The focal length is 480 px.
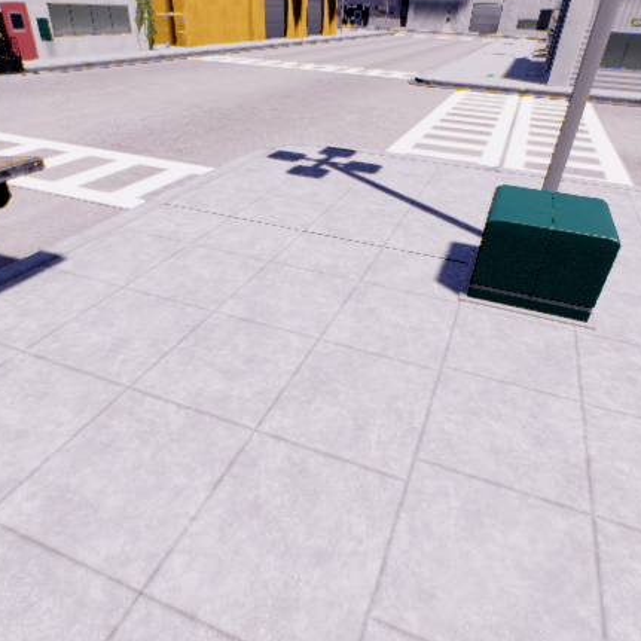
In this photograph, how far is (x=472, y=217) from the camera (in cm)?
809

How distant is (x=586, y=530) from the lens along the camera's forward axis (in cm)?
319

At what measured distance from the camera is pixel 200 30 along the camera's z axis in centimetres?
3598

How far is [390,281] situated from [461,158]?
26.0 ft

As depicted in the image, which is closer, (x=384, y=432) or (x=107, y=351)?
(x=384, y=432)

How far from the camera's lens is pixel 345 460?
360cm

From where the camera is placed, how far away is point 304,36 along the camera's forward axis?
52.3m

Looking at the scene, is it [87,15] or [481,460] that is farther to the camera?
[87,15]

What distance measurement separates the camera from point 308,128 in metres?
14.7

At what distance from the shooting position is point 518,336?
16.8 ft

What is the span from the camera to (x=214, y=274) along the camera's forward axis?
19.7 feet

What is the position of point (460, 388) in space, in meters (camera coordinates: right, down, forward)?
(1.27, 0.63, 4.35)

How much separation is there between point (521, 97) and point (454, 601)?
24589 millimetres

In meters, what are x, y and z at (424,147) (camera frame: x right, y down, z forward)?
(2.85, -4.73, 13.27)

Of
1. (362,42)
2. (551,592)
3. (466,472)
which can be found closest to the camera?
(551,592)

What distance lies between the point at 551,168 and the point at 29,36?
27.3 metres

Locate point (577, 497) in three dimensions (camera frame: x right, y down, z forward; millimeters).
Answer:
(1842, 1273, 3406)

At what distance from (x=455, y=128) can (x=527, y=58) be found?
101 ft

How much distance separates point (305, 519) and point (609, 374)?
132 inches

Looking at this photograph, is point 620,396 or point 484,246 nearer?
point 620,396

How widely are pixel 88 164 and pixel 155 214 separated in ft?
14.0

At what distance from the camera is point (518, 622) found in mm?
2662

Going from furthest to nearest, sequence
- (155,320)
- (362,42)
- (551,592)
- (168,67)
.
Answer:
(362,42), (168,67), (155,320), (551,592)
